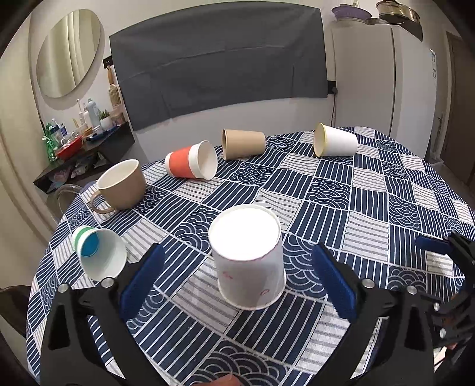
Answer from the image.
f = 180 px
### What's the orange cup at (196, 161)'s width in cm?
about 6.1 cm

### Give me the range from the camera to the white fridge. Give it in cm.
about 59.9 cm

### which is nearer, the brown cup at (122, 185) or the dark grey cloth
the brown cup

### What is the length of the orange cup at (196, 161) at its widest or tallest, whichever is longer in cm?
about 10.9 cm

